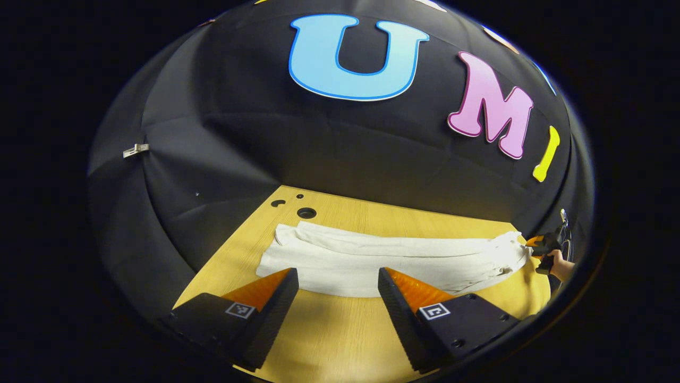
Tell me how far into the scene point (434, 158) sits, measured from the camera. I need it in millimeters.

400

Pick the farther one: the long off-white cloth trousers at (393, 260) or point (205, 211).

point (205, 211)

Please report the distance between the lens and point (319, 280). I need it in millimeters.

259

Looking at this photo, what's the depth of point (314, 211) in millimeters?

484

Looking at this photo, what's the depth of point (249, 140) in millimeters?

445

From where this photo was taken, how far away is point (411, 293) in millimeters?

90

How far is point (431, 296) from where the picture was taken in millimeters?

81

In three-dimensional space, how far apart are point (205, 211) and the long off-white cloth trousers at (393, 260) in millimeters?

658

